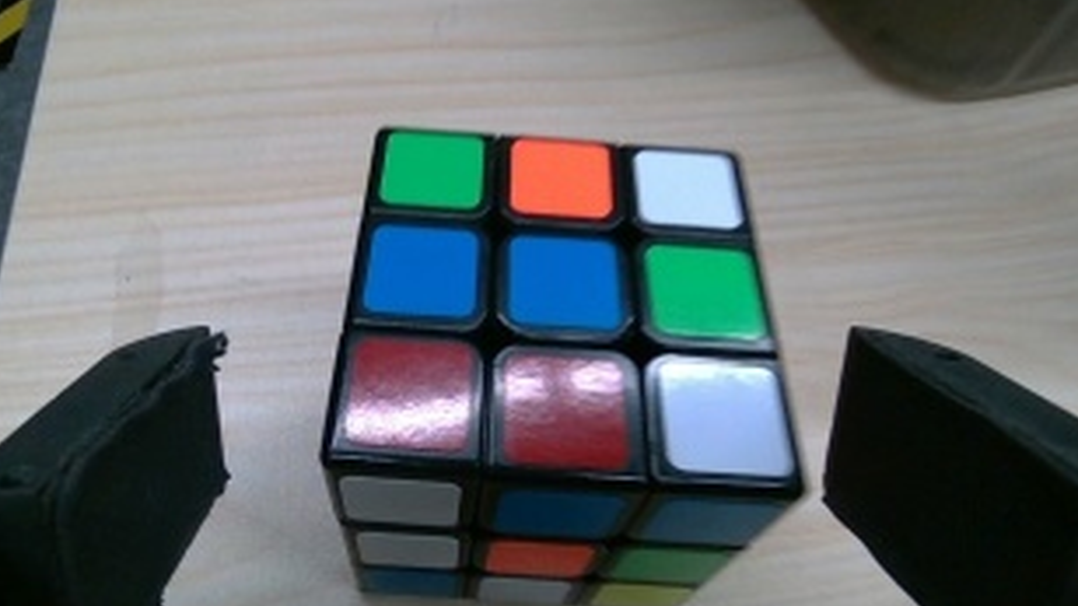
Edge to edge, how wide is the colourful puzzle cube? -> 5.5 centimetres
